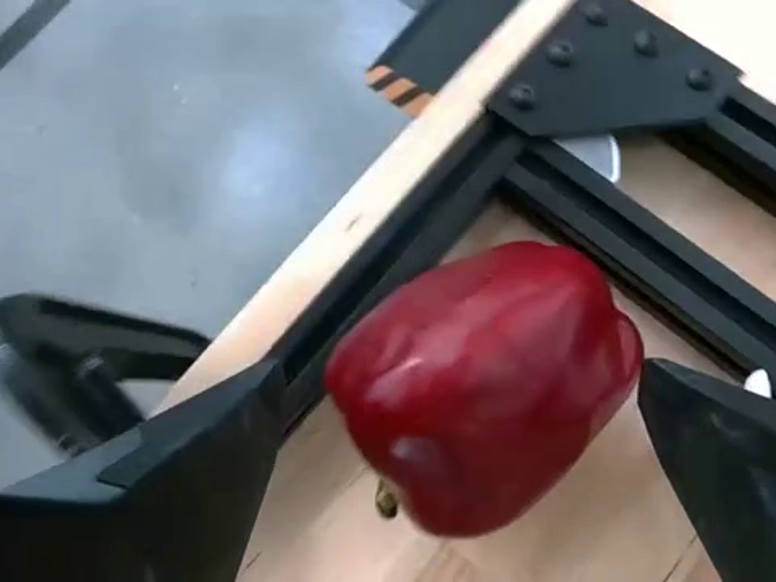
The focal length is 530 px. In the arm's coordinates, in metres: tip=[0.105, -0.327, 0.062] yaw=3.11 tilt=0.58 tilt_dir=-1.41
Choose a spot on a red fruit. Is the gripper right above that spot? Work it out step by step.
Red fruit: at (484, 371)
Going straight down, the gripper lands at: (476, 383)
Offset right in the image ≈ 0.002 m
Offset up in the image ≈ 0.003 m
Image right, in the arm's axes = (cos(yaw), sin(yaw)) = (cos(3.11), sin(3.11)) = (-1.000, 0.032)
Image up, in the arm's axes = (-sin(yaw), cos(yaw)) = (-0.032, -1.000)
Move = offset right × image right + offset up × image up = 0.002 × (-1.000, 0.032) + 0.003 × (-0.032, -1.000) = (-0.002, -0.003) m
Target = tip + move = (0.105, -0.327) + (-0.002, -0.003) = (0.103, -0.330) m
Length of the move = √((-0.002)² + (-0.003)²) = 0.004 m
Lined up (within 0.02 m)? 0.004 < 0.02, so yes
